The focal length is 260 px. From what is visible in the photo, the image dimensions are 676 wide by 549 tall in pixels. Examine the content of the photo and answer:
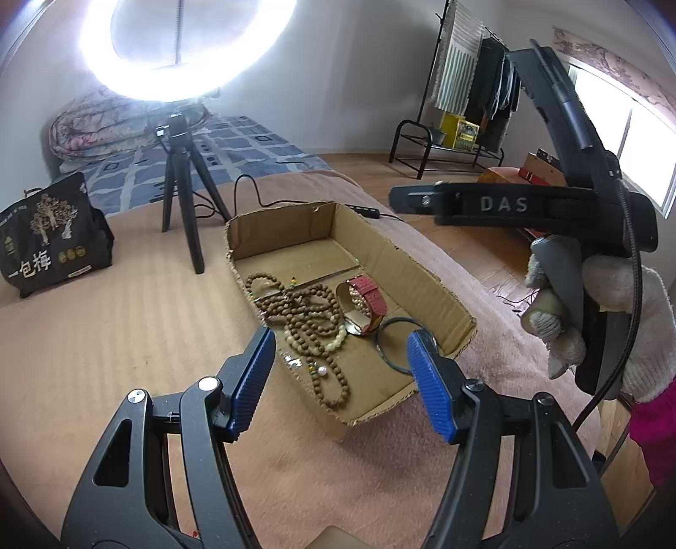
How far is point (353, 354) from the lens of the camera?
244 mm

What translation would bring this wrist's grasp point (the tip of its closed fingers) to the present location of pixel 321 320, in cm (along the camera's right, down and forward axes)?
(-1.8, 2.2, 13.9)

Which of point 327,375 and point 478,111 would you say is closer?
point 327,375

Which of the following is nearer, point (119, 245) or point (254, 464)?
point (254, 464)

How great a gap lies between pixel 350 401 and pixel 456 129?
2152 millimetres

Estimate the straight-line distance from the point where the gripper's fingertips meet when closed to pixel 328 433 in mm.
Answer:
117

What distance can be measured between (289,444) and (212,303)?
0.574ft

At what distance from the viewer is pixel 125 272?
0.272 m

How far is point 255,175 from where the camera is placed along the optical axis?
1.857 feet

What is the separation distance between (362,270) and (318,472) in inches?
9.85

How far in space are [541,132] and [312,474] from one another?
332.0 centimetres

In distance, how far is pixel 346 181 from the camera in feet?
1.971

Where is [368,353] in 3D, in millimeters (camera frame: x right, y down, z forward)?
(29, 86, 247)

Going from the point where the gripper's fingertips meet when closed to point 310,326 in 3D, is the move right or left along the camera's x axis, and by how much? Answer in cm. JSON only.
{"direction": "left", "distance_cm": 2.9}

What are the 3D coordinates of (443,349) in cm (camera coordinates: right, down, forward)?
(11.6, 9.2, 26.1)

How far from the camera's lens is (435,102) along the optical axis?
4.926 ft

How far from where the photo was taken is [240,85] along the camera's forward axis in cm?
116.3

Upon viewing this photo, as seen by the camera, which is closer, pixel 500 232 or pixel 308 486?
pixel 308 486

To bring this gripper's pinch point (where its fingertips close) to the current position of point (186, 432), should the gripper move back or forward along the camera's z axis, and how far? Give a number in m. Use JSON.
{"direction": "back", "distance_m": 0.080}

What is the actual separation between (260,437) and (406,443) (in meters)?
0.126

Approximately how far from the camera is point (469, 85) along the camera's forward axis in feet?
5.009

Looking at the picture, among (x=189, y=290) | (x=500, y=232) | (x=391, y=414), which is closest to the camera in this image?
(x=391, y=414)

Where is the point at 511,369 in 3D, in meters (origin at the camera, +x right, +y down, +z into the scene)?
(0.215, 0.129, 0.254)

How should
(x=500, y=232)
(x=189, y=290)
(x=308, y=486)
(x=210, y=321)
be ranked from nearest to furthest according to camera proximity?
(x=308, y=486) → (x=210, y=321) → (x=189, y=290) → (x=500, y=232)

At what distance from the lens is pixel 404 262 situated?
0.293 metres

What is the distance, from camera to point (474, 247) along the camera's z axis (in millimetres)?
1139

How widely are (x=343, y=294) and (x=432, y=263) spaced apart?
19.5cm
